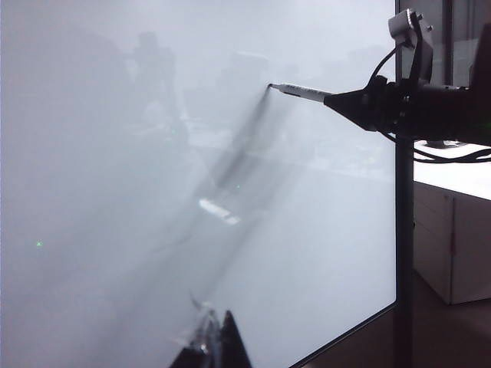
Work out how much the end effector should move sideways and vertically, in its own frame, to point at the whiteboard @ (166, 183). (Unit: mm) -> 107 millimetres to the left, then 142 millimetres down
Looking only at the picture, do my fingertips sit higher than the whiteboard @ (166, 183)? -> no
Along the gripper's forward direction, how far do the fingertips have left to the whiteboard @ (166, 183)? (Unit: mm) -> 337 millimetres
